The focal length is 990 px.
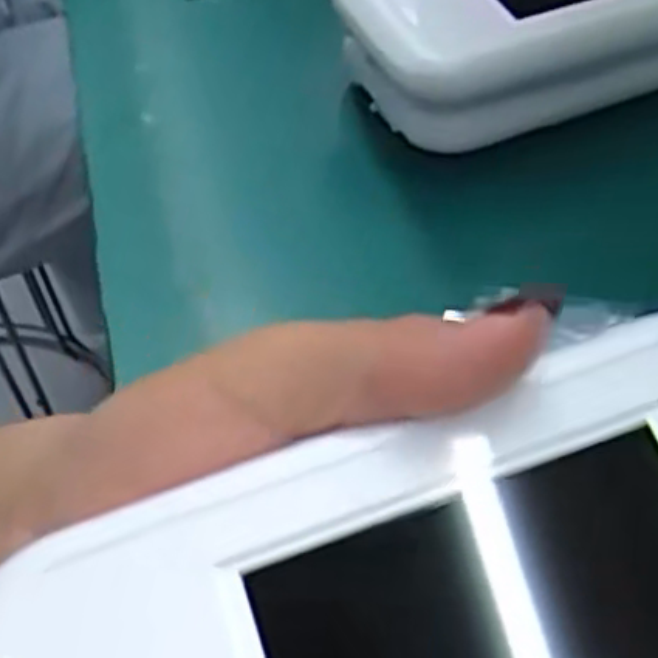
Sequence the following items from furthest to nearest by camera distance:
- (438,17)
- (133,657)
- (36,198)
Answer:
(36,198) > (438,17) > (133,657)

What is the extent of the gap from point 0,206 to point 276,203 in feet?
0.89

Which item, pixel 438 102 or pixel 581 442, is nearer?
pixel 581 442

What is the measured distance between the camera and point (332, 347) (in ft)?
0.58

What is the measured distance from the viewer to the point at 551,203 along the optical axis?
0.43 m

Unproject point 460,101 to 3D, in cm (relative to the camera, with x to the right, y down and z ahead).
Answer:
(5.3, -9.1, 39.2)

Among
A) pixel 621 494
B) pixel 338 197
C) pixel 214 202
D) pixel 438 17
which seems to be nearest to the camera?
pixel 621 494

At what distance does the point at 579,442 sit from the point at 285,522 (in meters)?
0.05

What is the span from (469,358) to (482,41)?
0.814 feet

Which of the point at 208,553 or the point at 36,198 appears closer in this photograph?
the point at 208,553

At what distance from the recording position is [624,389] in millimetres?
172

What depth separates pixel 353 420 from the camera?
177mm

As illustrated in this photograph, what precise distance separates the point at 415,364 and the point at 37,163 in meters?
0.55

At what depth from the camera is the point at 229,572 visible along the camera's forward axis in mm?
167

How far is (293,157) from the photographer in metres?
0.49

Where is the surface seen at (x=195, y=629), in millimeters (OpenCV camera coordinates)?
(-22, 50, 163)

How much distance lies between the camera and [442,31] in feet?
1.23

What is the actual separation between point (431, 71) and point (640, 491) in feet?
0.57

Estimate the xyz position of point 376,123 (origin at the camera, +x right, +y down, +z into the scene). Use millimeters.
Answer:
(21, -90, 433)

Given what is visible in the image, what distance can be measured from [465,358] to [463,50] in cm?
24.1

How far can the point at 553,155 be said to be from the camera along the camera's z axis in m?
0.42

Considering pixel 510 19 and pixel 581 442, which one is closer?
pixel 581 442

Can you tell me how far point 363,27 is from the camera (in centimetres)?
40.0
